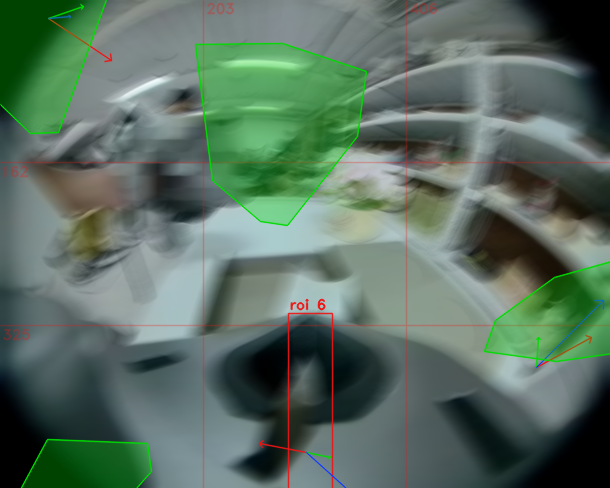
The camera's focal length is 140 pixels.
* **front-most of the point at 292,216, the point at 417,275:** the point at 417,275
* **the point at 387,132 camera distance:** 53.0 inches
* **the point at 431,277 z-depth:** 6.4 inches
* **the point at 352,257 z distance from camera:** 7.4 inches
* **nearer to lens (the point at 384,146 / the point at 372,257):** the point at 372,257
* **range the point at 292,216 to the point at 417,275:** 13.5 inches
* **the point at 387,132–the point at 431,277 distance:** 78.6 inches
